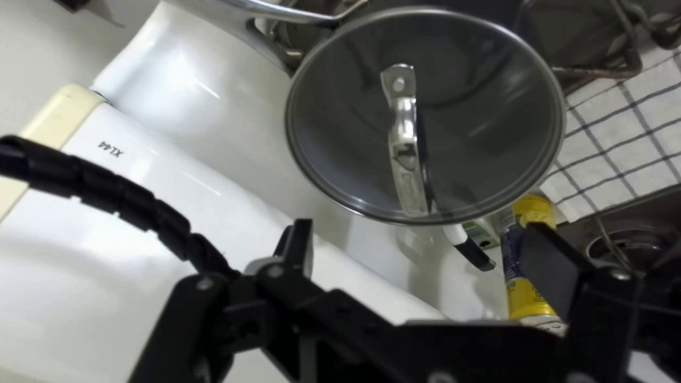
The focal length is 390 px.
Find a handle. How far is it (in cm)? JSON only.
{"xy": [398, 77], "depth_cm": 20.3}
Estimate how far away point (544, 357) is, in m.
0.083
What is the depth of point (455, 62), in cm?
19.8
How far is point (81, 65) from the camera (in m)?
0.489
